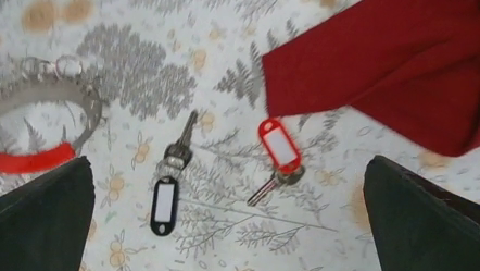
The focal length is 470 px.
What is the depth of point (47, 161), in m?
0.41
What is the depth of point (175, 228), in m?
0.38
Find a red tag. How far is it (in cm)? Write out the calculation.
Pixel: (278, 143)
Endpoints: (267, 119), (293, 171)
Apparent span = √((293 - 267)² + (171 - 119)²) = 58 px
Real span ≈ 4.8 cm
Depth = focal length · real span / apparent span = 470 · 4.8 / 58 = 38.9 cm
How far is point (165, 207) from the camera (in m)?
0.38
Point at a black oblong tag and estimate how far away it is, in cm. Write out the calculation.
Pixel: (163, 216)
Endpoints: (161, 235), (167, 176)
Apparent span = √((167 - 161)² + (235 - 176)²) = 59 px
Real span ≈ 4.7 cm
Depth = focal length · real span / apparent span = 470 · 4.7 / 59 = 37.4 cm
